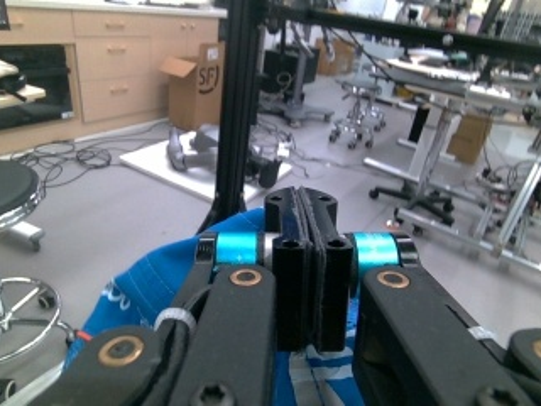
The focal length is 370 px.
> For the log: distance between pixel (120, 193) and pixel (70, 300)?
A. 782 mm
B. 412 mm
A.
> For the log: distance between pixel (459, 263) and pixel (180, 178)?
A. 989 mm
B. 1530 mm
B.
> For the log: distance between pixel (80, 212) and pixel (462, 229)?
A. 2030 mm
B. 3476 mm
A.
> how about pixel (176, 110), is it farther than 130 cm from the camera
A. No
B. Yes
B.
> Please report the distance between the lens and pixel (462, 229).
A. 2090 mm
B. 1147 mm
A.
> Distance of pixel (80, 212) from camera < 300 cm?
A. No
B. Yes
B.
